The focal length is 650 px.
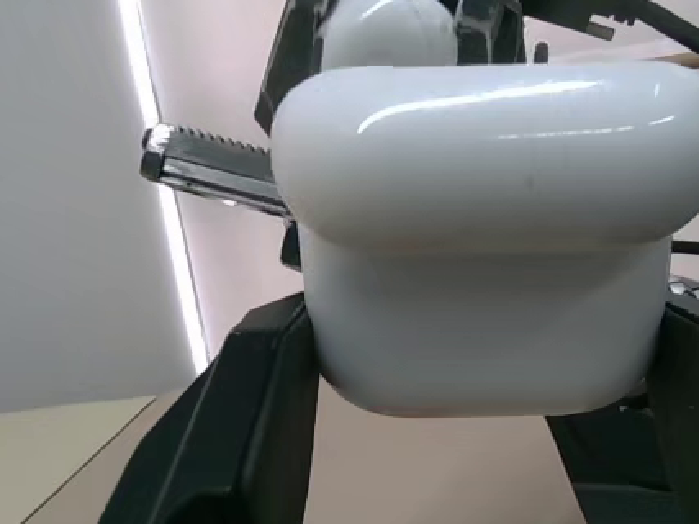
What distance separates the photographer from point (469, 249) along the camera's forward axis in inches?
3.01

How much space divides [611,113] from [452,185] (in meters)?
0.02

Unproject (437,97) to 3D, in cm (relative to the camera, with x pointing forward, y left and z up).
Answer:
(7.0, -1.0, 1.8)

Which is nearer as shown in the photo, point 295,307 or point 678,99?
point 678,99

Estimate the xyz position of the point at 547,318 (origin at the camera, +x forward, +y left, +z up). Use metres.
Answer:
(0.083, -0.026, -0.007)

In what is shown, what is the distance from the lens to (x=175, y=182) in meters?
0.13

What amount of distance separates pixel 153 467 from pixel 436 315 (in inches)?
1.52

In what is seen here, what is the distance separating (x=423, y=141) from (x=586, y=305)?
3.2 cm

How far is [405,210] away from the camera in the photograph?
7.1 centimetres

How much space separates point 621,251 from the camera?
7.7 cm

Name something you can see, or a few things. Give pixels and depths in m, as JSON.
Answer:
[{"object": "small glossy white rounded case", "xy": [491, 234], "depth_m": 0.073}]

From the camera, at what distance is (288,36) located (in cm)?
12.1

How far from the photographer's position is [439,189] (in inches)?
2.74

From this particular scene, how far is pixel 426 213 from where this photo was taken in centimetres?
7.1

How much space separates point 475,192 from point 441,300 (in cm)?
1.9

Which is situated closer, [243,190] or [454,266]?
[454,266]

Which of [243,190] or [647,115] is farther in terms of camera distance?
[243,190]

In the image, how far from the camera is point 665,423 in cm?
8.1
